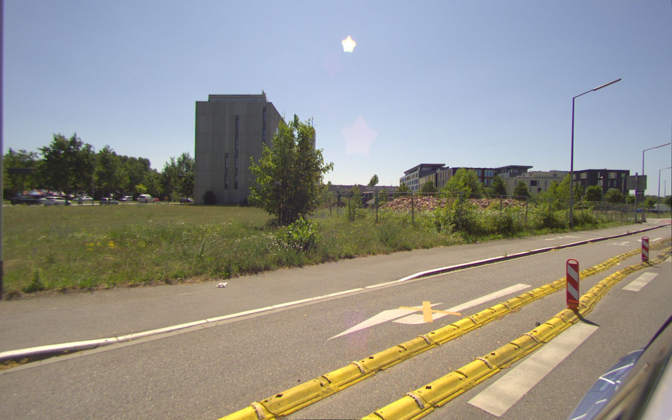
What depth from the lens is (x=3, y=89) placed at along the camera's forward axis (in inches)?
195

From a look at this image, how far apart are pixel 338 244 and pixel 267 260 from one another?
2.40 m

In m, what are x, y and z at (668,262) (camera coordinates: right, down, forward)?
(9.50, 1.53, 9.79)

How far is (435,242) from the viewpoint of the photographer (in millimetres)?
12281

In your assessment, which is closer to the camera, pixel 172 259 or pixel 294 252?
pixel 172 259

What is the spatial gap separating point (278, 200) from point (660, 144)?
155 feet

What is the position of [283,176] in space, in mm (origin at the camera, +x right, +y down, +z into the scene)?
(-2192, -1323, 15961)

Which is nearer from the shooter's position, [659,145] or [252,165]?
[252,165]

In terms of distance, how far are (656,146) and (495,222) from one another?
1552 inches

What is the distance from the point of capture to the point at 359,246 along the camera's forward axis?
10064 mm

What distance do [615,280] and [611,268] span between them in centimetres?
198

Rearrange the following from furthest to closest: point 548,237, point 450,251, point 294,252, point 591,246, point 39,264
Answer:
point 548,237
point 591,246
point 450,251
point 294,252
point 39,264

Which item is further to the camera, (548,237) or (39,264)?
(548,237)

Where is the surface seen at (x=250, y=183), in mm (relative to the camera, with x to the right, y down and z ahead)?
(-3882, -1048, 16537)

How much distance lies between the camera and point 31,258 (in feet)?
22.5

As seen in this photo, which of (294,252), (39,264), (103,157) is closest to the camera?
(39,264)

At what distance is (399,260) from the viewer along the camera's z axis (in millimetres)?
8873

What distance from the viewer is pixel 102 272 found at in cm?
642

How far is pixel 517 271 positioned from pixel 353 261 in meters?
3.87

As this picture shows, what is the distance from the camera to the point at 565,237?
16.7m

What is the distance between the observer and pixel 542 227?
19.9 meters

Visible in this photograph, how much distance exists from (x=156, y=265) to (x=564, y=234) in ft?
64.5

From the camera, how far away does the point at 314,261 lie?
8.41m
